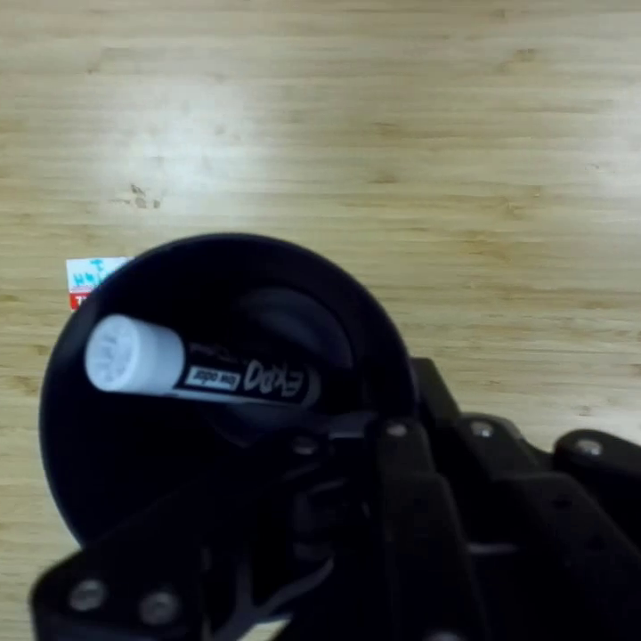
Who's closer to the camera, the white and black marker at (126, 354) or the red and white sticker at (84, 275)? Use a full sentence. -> The nearer to the camera, of the white and black marker at (126, 354) and the red and white sticker at (84, 275), is the white and black marker.
